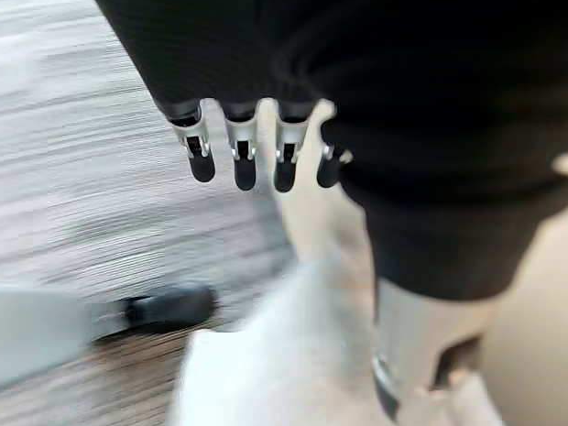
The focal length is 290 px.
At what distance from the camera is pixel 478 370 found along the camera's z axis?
0.487ft

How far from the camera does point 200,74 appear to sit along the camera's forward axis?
0.256ft

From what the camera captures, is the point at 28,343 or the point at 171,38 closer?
the point at 171,38

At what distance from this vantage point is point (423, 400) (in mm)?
92

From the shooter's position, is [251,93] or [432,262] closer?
[432,262]

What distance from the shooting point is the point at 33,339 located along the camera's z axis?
21.0 cm

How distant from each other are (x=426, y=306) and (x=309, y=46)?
65mm

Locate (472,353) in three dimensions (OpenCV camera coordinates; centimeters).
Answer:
(5.2, 3.9, 7.7)

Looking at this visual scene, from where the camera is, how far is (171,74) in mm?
80

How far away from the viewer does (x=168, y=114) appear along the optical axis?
12.2cm

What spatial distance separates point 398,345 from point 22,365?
0.840 feet

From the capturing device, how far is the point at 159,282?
46.4 cm

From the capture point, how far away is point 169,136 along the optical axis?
1.863 ft

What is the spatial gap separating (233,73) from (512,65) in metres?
0.06

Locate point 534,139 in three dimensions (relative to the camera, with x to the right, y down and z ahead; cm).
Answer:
(3.9, -1.1, 4.5)

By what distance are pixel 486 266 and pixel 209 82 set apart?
3.21 inches

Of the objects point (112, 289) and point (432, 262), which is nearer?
point (432, 262)

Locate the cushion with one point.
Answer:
(282, 363)
